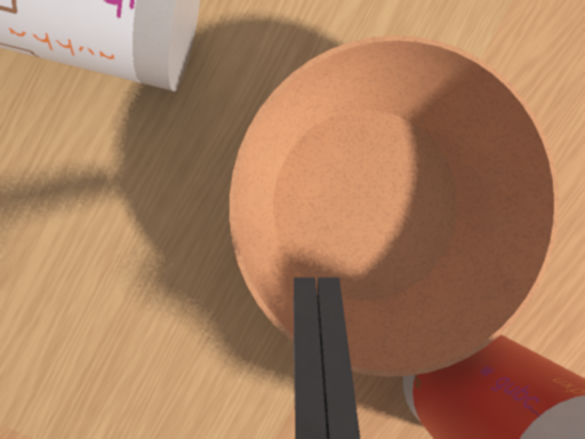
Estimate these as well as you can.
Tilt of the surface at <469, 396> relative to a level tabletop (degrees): 90°
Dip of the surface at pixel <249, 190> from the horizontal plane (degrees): 68°
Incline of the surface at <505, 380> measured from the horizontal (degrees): 90°
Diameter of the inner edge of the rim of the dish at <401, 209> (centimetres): 14 cm
